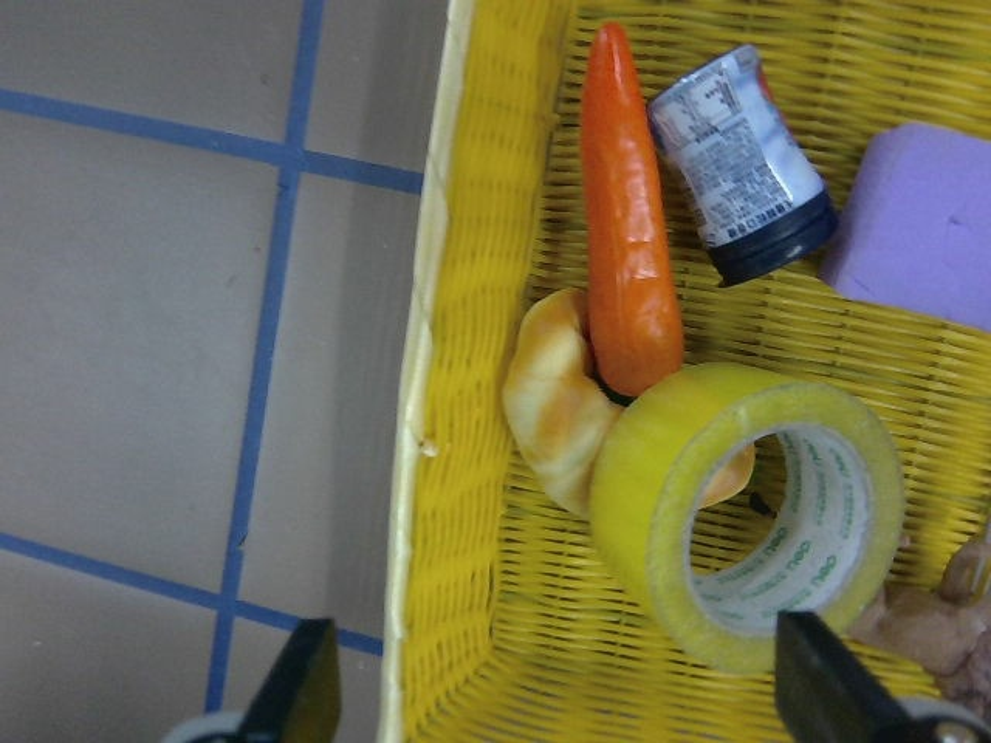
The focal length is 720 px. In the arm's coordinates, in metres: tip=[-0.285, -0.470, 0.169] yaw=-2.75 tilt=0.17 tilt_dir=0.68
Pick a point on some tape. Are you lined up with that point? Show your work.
Tape: pixel (824, 556)
Going straight down, the gripper lands at: (584, 468)
Offset right in the image ≈ 0.094 m
Offset up in the image ≈ -0.034 m
Image right, in the arm's axes = (cos(yaw), sin(yaw)) = (cos(-2.75), sin(-2.75)) = (-0.924, -0.382)
Image up, in the arm's axes = (-sin(yaw), cos(yaw)) = (0.382, -0.924)
Move = offset right * image right + offset up * image up = 0.094 * (-0.924, -0.382) + (-0.034) * (0.382, -0.924) = (-0.100, -0.004) m
Target = tip + move = (-0.285, -0.470) + (-0.100, -0.004) = (-0.385, -0.474) m
Distance to move = sqrt((-0.100)^2 + (-0.004)^2) = 0.100 m
Lined up (within 0.02 m)? 0.100 >= 0.02, so no
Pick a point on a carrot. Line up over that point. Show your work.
Carrot: pixel (635, 313)
Going straight down, the gripper lands at: (584, 468)
Offset right in the image ≈ 0.019 m
Offset up in the image ≈ 0.062 m
Image right, in the arm's axes = (cos(yaw), sin(yaw)) = (cos(-2.75), sin(-2.75)) = (-0.924, -0.382)
Image up, in the arm's axes = (-sin(yaw), cos(yaw)) = (0.382, -0.924)
Move = offset right * image right + offset up * image up = 0.019 * (-0.924, -0.382) + 0.062 * (0.382, -0.924) = (0.006, -0.065) m
Target = tip + move = (-0.285, -0.470) + (0.006, -0.065) = (-0.279, -0.535) m
Distance to move = sqrt(0.006^2 + (-0.065)^2) = 0.065 m
Lined up before moving (within 0.02 m)? 0.065 >= 0.02, so no
